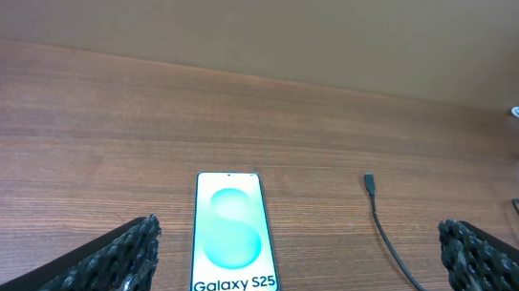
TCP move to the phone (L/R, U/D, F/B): 2.4 inches to the left / 5.7 inches down / 4.5 inches forward
